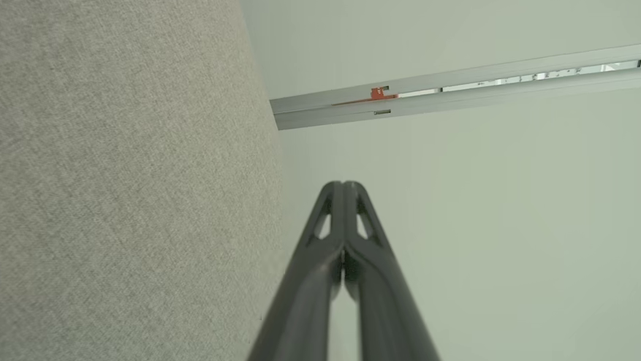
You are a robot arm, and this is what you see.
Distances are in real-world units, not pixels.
(1) How long would a straight line from the spot at pixel column 161, row 266 to the spot at pixel column 354, row 96 be? Round it.
Solution: About 23in apart.
(2) I'd like the distance from the camera to the spot at pixel column 549, row 169. Round it.
Solution: Depth: 30in.
(3) Depth to the spot at pixel column 354, row 96, please. Round it.
Solution: Around 29in.
(4) Judge whether the spot at pixel column 161, row 266 lies more than 17in away from the camera. (Y/N)
Solution: N.
(5) Estimate depth: the spot at pixel column 100, row 341. Round it.
Solution: About 7in from the camera.
(6) is the spot at pixel column 357, row 71 behind the spot at pixel column 61, row 14 depth-wise
(Y/N)
Solution: Y.
(7) depth from camera for the spot at pixel column 450, row 92
Round it.
Solution: About 28in.
(8) How far do you reckon the spot at pixel column 61, row 14 is from the spot at pixel column 357, row 71? Round it.
Solution: They're about 23in apart.
